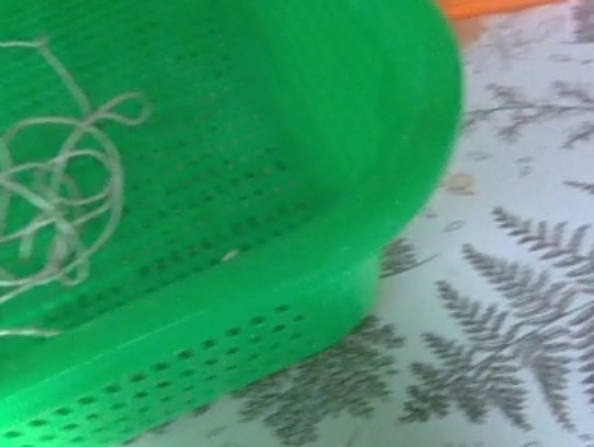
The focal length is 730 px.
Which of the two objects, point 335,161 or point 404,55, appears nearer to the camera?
point 404,55

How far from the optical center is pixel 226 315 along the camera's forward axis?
16.0 centimetres

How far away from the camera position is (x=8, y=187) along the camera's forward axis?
13.21 inches

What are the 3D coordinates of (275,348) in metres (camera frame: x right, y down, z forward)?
(-0.007, 0.039, 0.227)

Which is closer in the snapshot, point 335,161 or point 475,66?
point 335,161

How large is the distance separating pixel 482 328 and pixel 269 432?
0.262 feet

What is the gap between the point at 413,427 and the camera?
0.748 ft

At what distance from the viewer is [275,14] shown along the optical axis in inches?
12.40

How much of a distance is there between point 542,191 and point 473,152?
0.034m

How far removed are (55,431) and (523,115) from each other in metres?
0.211

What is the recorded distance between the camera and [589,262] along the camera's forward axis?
24.8cm

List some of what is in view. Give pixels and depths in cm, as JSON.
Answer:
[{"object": "green basket", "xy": [367, 25], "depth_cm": 21.0}]

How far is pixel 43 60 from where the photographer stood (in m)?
0.390

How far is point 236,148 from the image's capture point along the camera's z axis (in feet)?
1.033

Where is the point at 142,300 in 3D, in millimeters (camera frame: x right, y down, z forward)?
(-34, 17, 163)

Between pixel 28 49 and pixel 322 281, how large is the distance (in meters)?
0.300

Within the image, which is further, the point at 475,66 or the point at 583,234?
the point at 475,66

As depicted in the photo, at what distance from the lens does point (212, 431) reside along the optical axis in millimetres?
245
